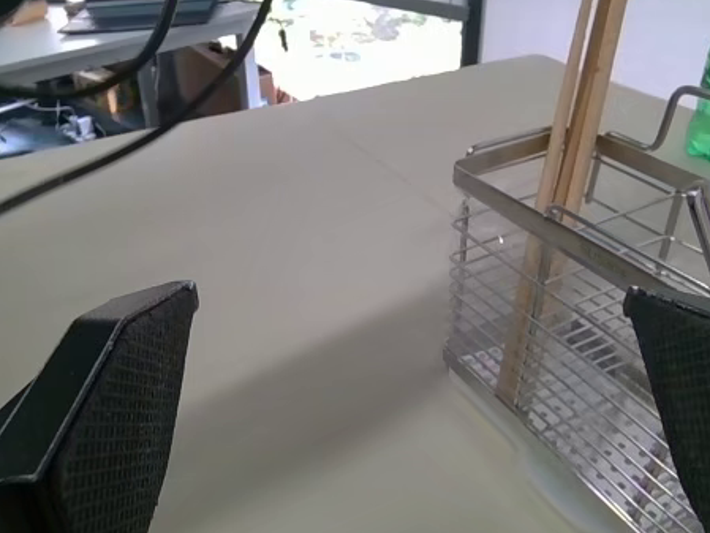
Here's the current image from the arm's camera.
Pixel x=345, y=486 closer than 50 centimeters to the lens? Yes.
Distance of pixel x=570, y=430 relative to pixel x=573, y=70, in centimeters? 17.5 centimeters.
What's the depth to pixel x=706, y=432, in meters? 0.082 meters.
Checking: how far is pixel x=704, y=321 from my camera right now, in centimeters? 8.3 centimeters.
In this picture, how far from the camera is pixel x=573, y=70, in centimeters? 28.8 centimeters.
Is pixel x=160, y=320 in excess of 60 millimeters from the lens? Yes.
